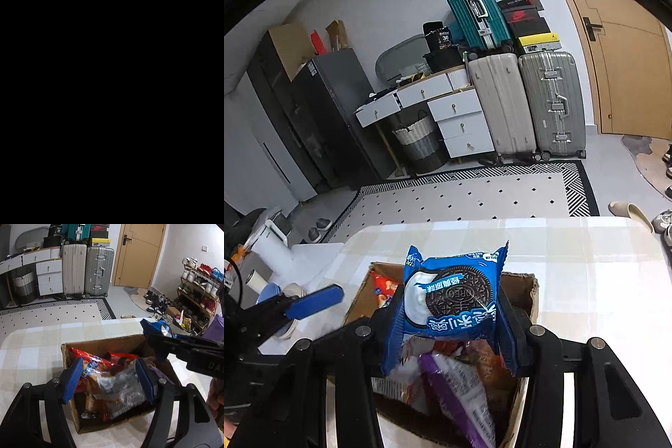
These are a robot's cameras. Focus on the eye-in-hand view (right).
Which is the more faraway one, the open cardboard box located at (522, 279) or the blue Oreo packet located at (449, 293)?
The open cardboard box is further.
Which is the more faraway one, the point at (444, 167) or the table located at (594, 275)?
The point at (444, 167) is further.
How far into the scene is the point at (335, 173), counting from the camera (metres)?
2.348 m or so.
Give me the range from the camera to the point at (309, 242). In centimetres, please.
Close to 181.4 cm.
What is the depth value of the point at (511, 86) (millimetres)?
Around 1148 mm.
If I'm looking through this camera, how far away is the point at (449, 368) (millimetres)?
It's about 114 mm away.
